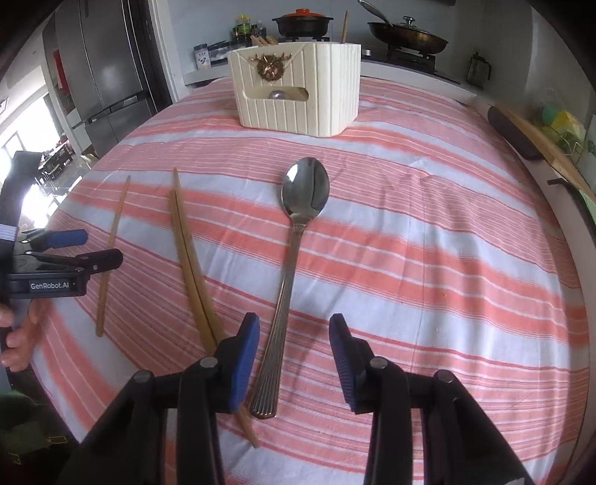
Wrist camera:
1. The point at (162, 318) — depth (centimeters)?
13.9 centimeters.
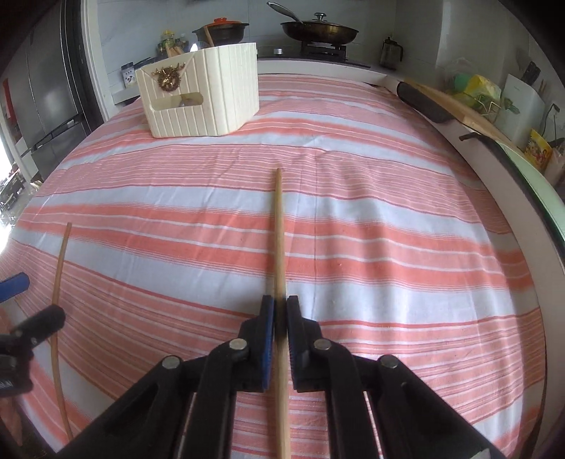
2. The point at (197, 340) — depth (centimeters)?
11.3 centimeters.
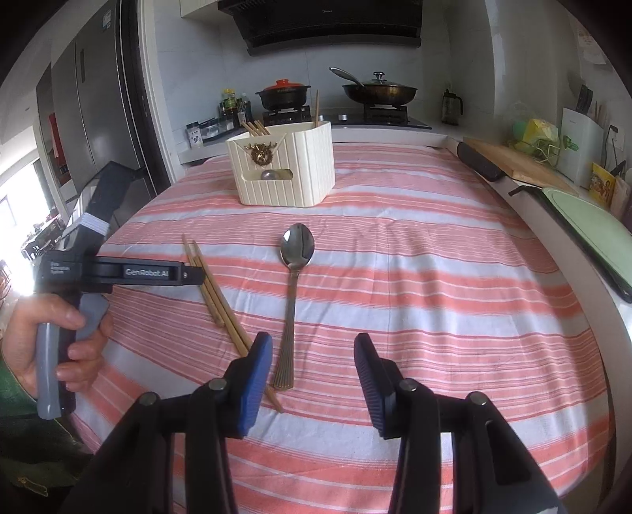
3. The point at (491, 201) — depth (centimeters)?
36.3 centimeters.
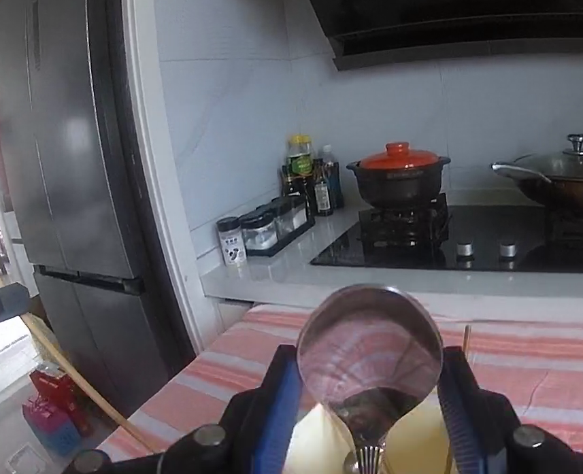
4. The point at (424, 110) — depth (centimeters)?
114.7 centimeters.
